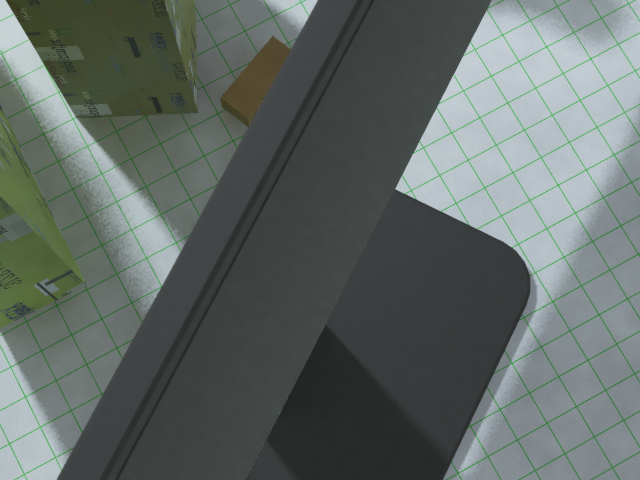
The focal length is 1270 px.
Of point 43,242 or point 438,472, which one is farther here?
point 438,472

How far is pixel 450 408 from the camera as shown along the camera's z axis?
25.74 inches

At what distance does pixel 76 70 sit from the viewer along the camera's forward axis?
0.628m

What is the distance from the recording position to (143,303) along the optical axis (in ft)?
2.220

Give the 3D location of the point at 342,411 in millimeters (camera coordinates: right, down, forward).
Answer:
(12, 88, 654)

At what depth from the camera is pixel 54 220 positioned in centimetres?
67.8

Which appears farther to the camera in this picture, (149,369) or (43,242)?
(43,242)

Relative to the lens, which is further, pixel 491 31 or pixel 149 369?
pixel 491 31

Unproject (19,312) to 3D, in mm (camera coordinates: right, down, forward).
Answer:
(-157, 38, 663)

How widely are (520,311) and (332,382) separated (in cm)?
10.6

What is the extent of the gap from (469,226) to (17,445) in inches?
10.39

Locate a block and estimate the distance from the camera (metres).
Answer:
[254,82], 0.687 metres

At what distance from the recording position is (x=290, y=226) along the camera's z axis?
29.3 centimetres

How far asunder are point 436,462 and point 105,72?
0.849ft

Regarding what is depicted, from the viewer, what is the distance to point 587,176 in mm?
692

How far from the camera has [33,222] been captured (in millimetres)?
569

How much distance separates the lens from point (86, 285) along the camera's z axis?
67.8 centimetres
